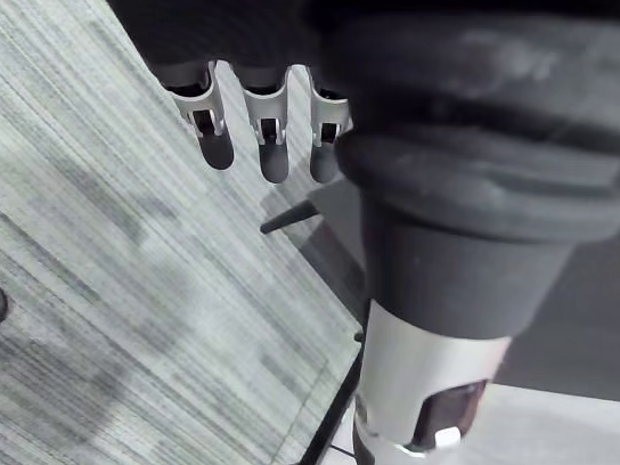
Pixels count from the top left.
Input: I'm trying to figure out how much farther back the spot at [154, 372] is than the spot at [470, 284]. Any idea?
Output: 54.3 centimetres.
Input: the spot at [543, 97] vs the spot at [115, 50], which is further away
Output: The spot at [115, 50].
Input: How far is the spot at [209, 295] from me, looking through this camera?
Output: 66.5 centimetres.
